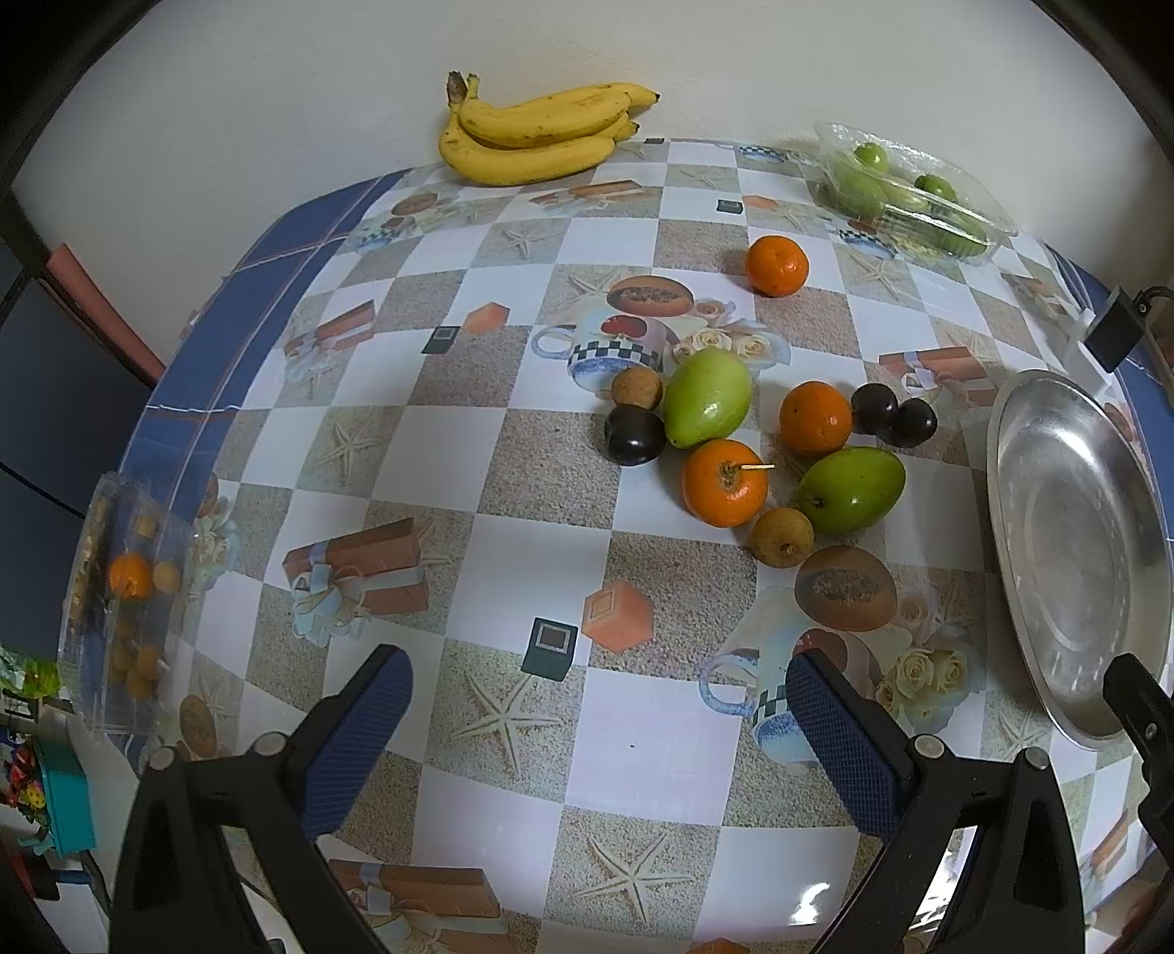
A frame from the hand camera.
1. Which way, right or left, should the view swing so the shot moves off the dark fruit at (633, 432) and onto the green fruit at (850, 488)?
right
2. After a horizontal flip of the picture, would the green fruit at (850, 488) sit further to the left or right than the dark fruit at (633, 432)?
left
